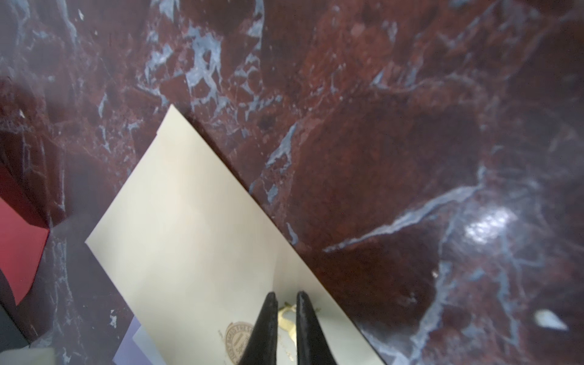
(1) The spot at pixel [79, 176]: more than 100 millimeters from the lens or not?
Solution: yes
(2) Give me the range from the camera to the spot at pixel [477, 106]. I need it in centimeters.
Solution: 6.5 centimeters
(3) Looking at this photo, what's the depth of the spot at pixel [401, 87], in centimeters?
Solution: 7.1 centimeters
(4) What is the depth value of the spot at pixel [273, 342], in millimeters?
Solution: 70 millimeters
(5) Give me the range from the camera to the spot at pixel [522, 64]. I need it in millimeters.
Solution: 60 millimeters
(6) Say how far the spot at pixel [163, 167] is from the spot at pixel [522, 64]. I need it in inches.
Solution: 6.0 inches
